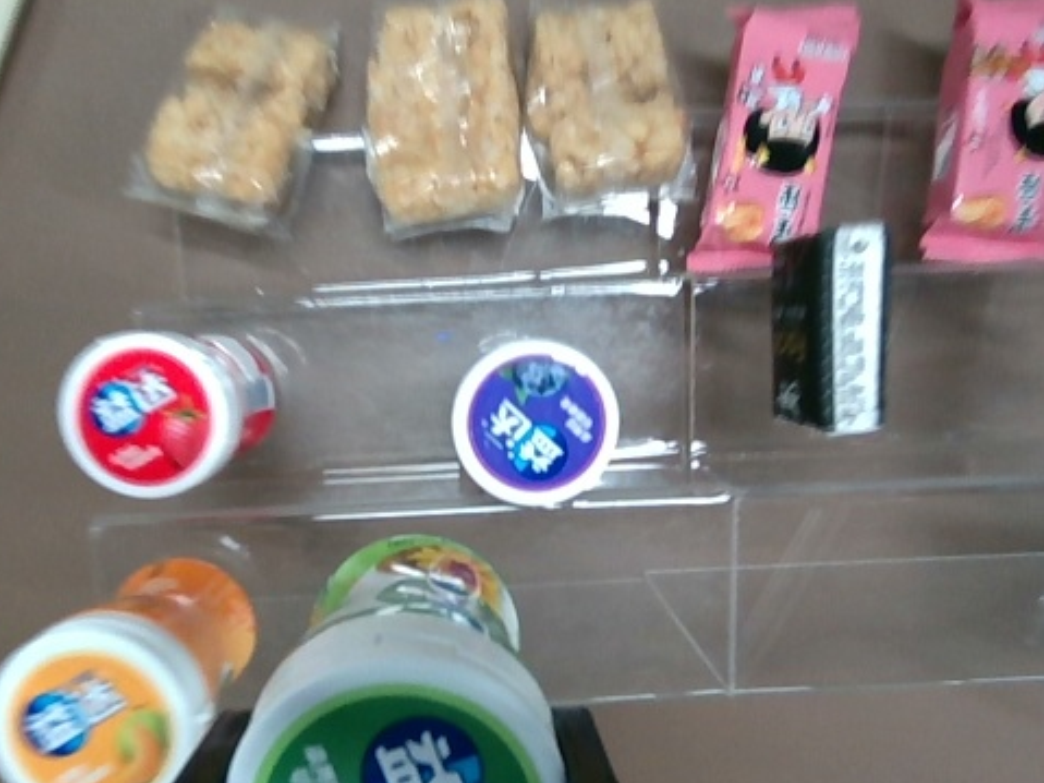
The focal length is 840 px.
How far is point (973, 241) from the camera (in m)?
0.379
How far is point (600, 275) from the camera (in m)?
0.432
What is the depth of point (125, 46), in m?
0.419
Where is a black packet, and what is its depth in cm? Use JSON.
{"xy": [831, 275], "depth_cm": 29.6}
